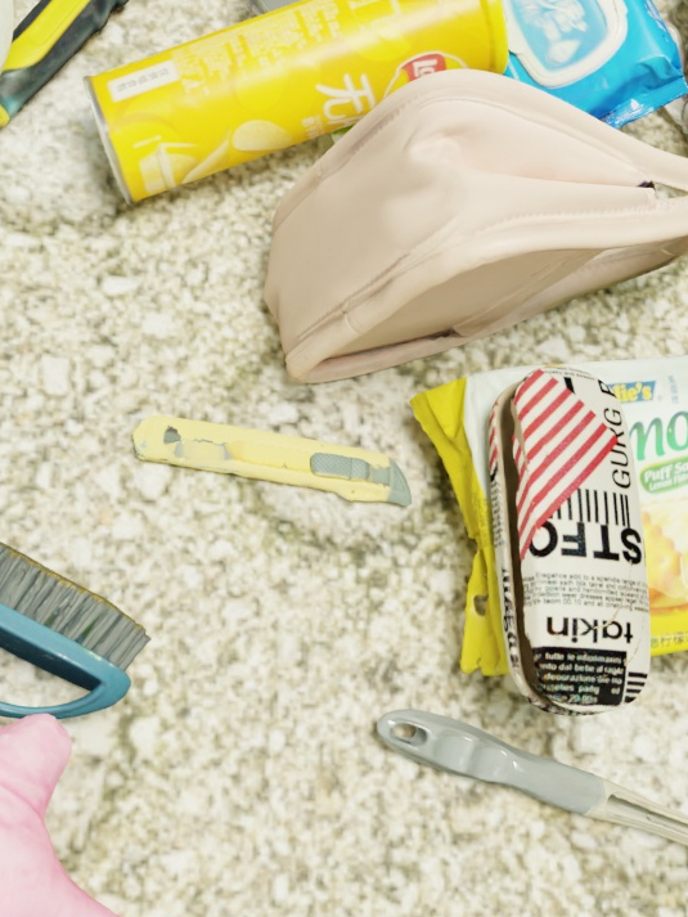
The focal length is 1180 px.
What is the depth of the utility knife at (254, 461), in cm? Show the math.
Opposite edges: (132, 432), (407, 484)
Real size across the line of sight ≈ 14.6 cm
Size in the image = √((407 − 132)² + (484 − 432)²) = 280 px
Distance from the camera = focal length × real size / size in the image = 1180 × 14.6 / 280 = 61.5 cm
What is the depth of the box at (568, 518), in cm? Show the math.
Opposite edges: (550, 369), (585, 714)
Real size across the line of sight ≈ 16.0 cm
Size in the image = √((585 − 550)² + (714 − 369)²) = 347 px
Distance from the camera = focal length × real size / size in the image = 1180 × 16.0 / 347 = 54.4 cm
